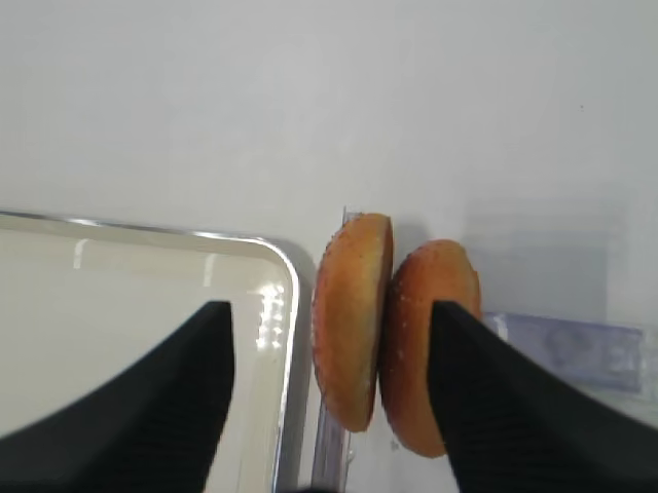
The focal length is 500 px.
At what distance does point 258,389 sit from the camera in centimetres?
29.3

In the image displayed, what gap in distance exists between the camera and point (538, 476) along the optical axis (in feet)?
0.21

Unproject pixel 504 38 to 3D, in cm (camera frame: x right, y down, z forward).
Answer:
(10.2, -11.3, 29.8)

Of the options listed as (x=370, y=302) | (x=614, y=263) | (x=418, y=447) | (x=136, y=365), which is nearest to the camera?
(x=136, y=365)

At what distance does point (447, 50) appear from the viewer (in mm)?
302

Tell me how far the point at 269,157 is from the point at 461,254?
0.15 metres

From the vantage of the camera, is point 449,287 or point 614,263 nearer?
point 449,287

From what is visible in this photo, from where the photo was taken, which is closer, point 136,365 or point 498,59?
point 136,365

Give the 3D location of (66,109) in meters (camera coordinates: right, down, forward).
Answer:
(-0.176, -0.080, 0.335)

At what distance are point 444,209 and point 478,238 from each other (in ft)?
0.08

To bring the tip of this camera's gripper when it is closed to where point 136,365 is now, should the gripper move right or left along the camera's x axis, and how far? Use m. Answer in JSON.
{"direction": "left", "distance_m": 0.033}

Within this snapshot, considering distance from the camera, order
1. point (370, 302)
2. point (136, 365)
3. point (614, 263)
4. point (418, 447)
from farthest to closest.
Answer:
point (614, 263) → point (418, 447) → point (370, 302) → point (136, 365)

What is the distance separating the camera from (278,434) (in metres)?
0.27

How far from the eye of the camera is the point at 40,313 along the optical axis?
0.32 m

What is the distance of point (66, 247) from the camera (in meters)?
0.32

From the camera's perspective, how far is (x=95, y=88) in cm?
33.4

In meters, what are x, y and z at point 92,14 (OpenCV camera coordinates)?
(-0.161, -0.145, 0.340)

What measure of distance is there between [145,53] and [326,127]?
0.13 m

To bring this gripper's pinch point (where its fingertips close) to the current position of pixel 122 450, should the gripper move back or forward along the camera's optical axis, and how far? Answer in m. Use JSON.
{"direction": "back", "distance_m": 0.061}

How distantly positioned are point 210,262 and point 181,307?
3.2 cm

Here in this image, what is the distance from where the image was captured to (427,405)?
0.20 metres

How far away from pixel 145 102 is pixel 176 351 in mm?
275

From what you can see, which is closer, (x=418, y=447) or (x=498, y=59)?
(x=418, y=447)

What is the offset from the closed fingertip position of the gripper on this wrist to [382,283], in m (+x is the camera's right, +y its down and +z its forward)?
(0.021, -0.004, 0.075)

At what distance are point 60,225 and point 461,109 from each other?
250mm

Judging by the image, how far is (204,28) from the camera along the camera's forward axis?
329 mm

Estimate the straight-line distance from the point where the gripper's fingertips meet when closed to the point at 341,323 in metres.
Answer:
0.06
